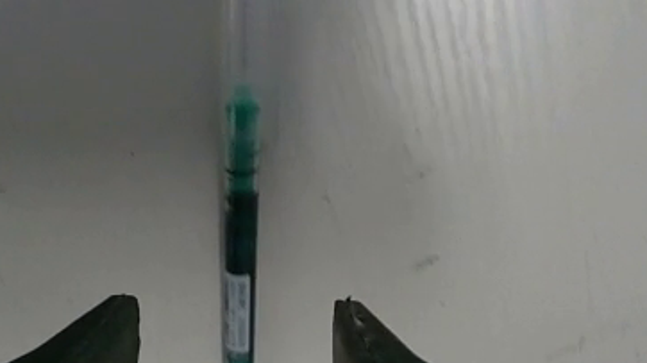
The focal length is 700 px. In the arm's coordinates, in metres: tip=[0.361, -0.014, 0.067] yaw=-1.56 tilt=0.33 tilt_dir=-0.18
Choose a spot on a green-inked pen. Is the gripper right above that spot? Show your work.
Green-inked pen: at (243, 2)
Where the gripper would land: (226, 179)
Gap right in the picture ≈ 0.007 m
Gap up in the picture ≈ 0.048 m
Picture right, in the arm's axes = (cos(yaw), sin(yaw)) = (cos(-1.56), sin(-1.56)) = (0.011, -1.000)
Picture up, in the arm's axes = (-sin(yaw), cos(yaw)) = (1.000, 0.011)
Move = gap right · picture right + gap up · picture up = 0.007 · (0.011, -1.000) + 0.048 · (1.000, 0.011) = (0.048, -0.006) m
Goal = tip + move = (0.361, -0.014) + (0.048, -0.006) = (0.409, -0.020) m
Distance to move = √(0.048² + (-0.006)²) = 0.048 m
Lined up (within 0.02 m)? 0.048 ≥ 0.02, so no
